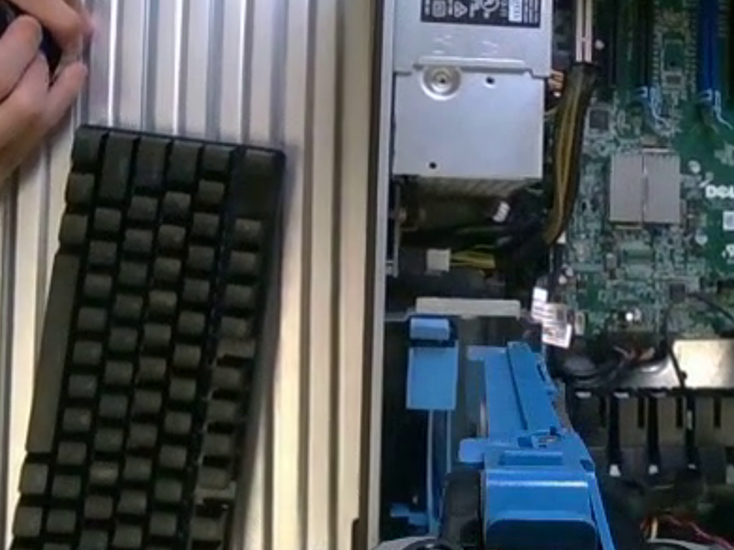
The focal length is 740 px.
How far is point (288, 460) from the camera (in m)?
0.457
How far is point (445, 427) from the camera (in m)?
0.330
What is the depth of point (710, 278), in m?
0.463
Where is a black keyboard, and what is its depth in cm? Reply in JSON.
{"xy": [164, 263], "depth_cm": 42.4}
